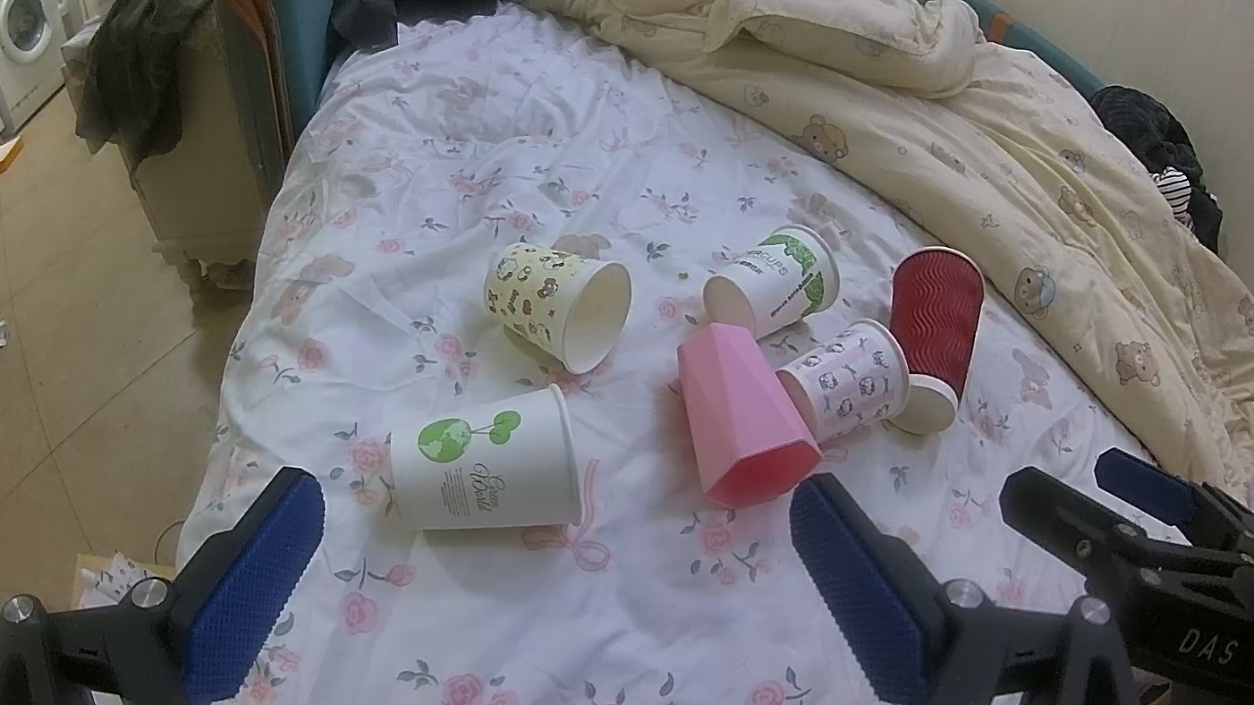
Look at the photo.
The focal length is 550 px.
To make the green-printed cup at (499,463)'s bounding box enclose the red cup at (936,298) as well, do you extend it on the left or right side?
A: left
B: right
B
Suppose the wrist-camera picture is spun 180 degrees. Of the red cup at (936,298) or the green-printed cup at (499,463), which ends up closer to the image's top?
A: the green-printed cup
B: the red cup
A
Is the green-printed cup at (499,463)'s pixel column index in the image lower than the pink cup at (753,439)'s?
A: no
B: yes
B
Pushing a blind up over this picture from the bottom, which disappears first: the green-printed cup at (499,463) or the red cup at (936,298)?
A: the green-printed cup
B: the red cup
A
